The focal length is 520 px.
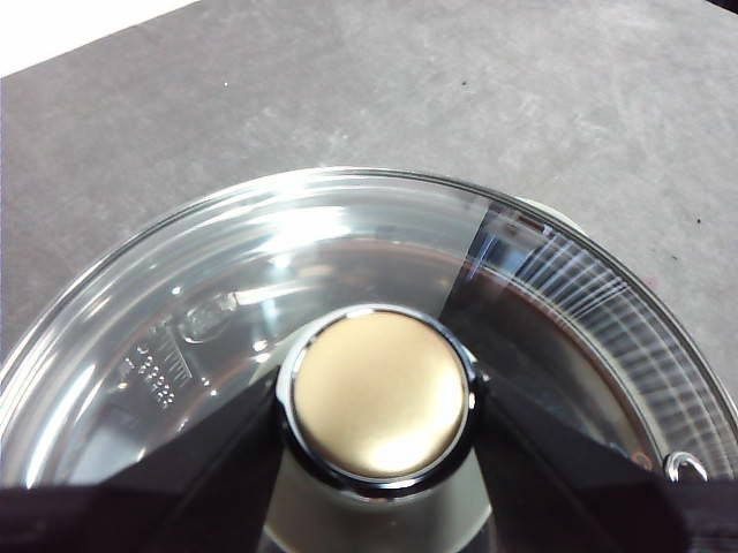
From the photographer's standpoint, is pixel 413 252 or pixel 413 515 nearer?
pixel 413 515

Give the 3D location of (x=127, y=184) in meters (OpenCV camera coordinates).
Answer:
(-0.192, -0.071, 0.405)

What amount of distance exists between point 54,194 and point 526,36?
0.479m

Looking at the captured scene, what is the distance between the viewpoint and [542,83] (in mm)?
517

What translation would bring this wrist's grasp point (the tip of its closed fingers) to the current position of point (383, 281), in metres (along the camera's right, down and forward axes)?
(0.002, -0.025, 0.079)

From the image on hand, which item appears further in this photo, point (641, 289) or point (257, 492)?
point (641, 289)

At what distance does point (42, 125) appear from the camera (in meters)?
0.438

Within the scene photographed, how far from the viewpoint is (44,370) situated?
0.165 metres

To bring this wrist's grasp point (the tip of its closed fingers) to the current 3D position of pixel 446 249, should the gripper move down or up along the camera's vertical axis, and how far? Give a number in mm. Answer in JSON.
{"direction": "up", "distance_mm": 38}

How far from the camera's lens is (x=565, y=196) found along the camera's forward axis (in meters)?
0.431

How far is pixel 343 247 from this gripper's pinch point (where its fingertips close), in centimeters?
8.8

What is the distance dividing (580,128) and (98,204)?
16.21 inches

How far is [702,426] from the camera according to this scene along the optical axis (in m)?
0.168

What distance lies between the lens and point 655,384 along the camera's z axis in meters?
0.177

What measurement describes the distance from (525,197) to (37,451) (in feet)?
1.208

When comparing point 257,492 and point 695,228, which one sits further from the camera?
point 695,228

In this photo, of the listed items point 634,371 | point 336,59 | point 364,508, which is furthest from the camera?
point 336,59

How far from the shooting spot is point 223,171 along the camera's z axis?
1.380 feet

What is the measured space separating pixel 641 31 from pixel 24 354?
2.160ft

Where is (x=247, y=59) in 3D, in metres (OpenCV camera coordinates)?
(-0.126, -0.211, 0.508)

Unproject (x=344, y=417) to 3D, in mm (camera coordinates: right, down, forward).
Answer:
(-7, 28, 106)

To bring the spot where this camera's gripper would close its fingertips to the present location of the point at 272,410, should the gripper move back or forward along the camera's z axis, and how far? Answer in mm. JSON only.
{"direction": "back", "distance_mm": 18}

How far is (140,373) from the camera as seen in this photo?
0.184m

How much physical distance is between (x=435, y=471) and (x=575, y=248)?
0.400ft

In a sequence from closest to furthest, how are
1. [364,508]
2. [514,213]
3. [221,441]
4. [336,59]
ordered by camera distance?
[221,441]
[364,508]
[514,213]
[336,59]

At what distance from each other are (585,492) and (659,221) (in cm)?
40.3

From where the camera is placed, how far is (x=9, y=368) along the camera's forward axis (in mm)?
159
